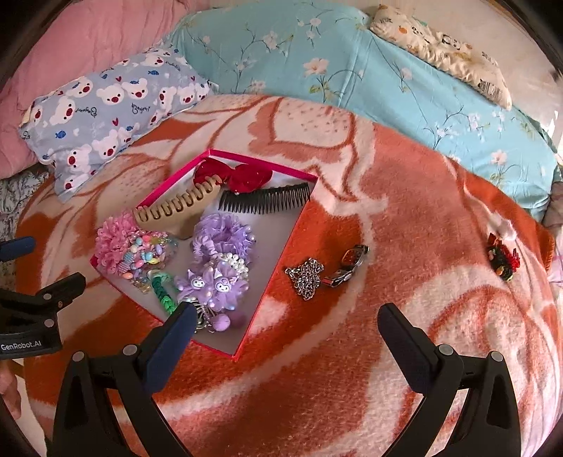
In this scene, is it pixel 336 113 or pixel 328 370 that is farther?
pixel 336 113

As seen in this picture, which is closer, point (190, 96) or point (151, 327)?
point (151, 327)

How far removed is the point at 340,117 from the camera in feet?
1.488

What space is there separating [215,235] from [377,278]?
0.667 ft

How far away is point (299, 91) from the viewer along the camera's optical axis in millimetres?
484

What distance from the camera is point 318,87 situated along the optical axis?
461 millimetres

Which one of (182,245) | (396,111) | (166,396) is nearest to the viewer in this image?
(166,396)

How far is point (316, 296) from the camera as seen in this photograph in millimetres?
245

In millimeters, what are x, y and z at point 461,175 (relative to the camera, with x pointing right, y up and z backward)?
(457, 170, -405)

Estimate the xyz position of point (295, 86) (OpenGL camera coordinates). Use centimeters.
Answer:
(2.5, 41.7, -47.7)

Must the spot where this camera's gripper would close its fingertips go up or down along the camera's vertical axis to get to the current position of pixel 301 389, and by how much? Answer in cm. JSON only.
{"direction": "down", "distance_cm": 9.2}

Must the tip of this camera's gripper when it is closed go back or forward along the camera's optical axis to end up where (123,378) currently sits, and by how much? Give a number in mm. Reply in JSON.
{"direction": "back", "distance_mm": 84}

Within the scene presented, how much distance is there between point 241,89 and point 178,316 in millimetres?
661

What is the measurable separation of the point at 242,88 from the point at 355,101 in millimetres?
329

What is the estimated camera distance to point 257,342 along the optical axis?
19.7 centimetres

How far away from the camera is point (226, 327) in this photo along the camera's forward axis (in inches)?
7.01

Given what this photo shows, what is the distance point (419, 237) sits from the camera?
301 mm

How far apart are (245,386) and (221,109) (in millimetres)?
622

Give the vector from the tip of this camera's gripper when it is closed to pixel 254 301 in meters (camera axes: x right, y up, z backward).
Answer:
(-0.032, -0.024, -0.078)

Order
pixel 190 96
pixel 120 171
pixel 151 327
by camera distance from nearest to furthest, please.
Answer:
pixel 151 327
pixel 120 171
pixel 190 96

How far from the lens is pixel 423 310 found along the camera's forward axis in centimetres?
21.3

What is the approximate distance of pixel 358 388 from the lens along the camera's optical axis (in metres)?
0.148

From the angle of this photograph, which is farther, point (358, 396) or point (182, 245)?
point (182, 245)

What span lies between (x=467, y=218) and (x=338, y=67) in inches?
18.25

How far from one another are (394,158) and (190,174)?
0.439 meters

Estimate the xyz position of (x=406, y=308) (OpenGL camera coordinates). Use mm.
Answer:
(141, -79, -216)

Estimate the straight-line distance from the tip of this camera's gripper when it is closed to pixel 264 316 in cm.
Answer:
10.3
